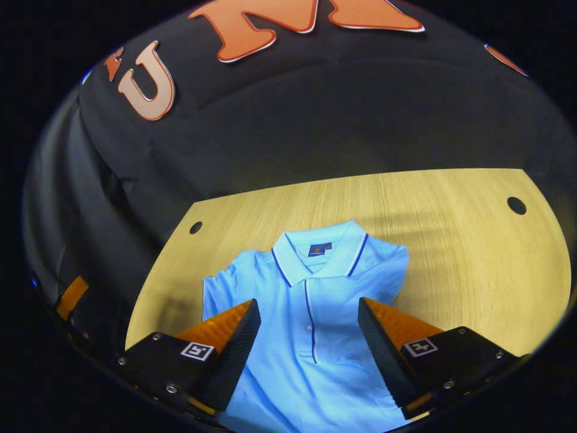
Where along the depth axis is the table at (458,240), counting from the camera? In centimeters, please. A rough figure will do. About 22 centimeters.
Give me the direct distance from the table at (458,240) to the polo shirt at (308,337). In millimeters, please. About 286 millimeters.
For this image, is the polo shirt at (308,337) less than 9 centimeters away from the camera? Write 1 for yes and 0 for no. 0
